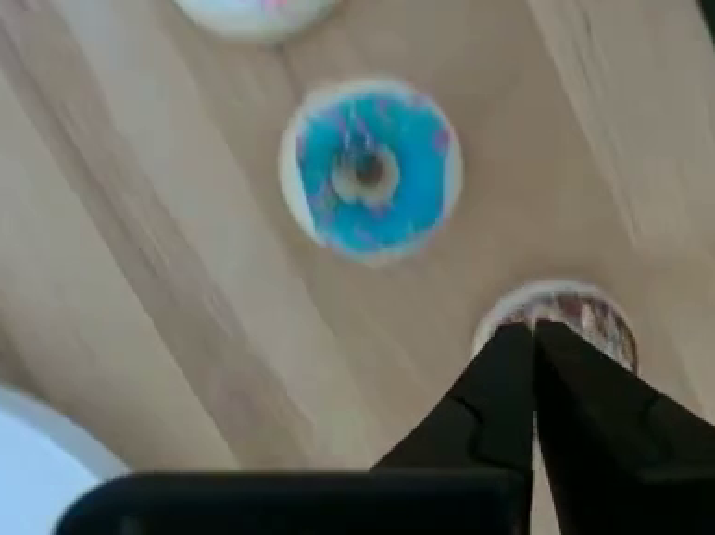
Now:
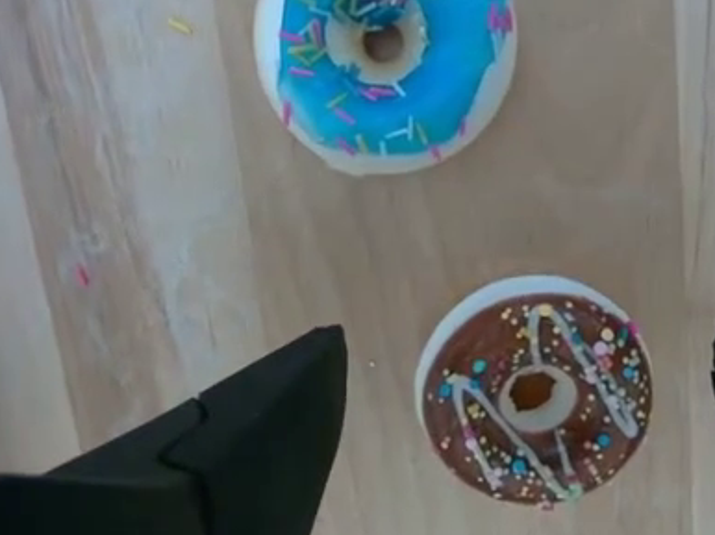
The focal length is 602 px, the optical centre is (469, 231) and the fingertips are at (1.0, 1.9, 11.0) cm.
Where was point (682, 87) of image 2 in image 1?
[582, 122]
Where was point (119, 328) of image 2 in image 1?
[264, 417]
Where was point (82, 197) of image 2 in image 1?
[210, 341]
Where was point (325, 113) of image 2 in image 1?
[352, 236]
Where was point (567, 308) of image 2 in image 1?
[554, 299]
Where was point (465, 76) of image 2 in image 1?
[432, 177]
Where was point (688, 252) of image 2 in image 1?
[628, 230]
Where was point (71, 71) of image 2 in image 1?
[175, 267]
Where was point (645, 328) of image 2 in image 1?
[617, 292]
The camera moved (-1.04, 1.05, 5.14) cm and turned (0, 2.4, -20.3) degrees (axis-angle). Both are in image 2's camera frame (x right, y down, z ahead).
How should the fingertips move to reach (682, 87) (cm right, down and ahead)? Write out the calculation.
In image 1: (582, 122)
Lens distortion: small
With the camera's turn undone = (582, 122) rotated by (0, -2.4, 20.3) degrees = (587, 164)
Shift in x = 587 − 682 = -95 px
Pixels from centre = 587 − 469 = 118 px
Depth = (focal length × move right − pixels from centre × move ahead) ÷ shift = (602 × (-1.04) − 118 × 5.14) ÷ (-95) = (-626.08 − 606.52) ÷ (-95) = -1232.6 ÷ (-95) = 13.0 cm
Right of the camera = (x − centre x) × depth ÷ focal length = (682 − 469) × 13.0 ÷ 602 = 4.6 cm
Down from the camera = (y − centre y) × depth ÷ focal length = (87 − 231) × 13.0 ÷ 602 = -3.1 cm
From the fingertips = (right, down, depth) − fingertips = (4.6, -3.1, 13.0) − (1.0, 1.9, 11.0) = (3.6, -5.0, 2.0) cm
Would closing now pinch that exact spot? no
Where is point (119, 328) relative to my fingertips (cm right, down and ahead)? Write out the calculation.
In image 1: (264, 417)
Lens distortion: small
With the camera's turn undone = (264, 417) rotated by (0, -2.4, 20.3) degrees = (183, 332)
Shift in x = 183 − 119 = 64 px
Pixels from centre = 183 − 469 = -286 px
Depth = (focal length × move right − pixels from centre × move ahead) ÷ shift = (602 × (-1.04) − (-286) × 5.14) ÷ 64 = (-626.08 − (-1470.04)) ÷ 64 = 843.96 ÷ 64 = 13.2 cm
Right of the camera = (x − centre x) × depth ÷ focal length = (119 − 469) × 13.2 ÷ 602 = -7.7 cm
Down from the camera = (y − centre y) × depth ÷ focal length = (328 − 231) × 13.2 ÷ 602 = 2.1 cm
From the fingertips = (right, down, depth) − fingertips = (-7.7, 2.1, 13.2) − (1.0, 1.9, 11.0) = (-8.7, 0.2, 2.2) cm
Would closing now pinch that exact spot? no
